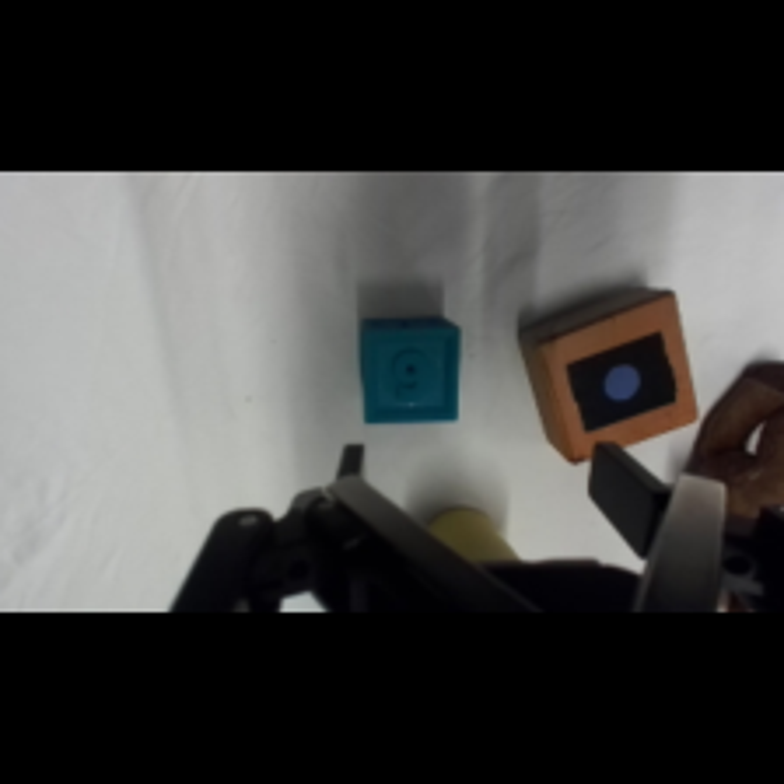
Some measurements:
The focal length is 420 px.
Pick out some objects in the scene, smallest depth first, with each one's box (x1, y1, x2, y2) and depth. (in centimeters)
blue cube: [360, 318, 462, 424], 24.4 cm
orange wooden block: [522, 290, 696, 462], 26.1 cm
yellow cylinder: [430, 508, 518, 564], 29.0 cm

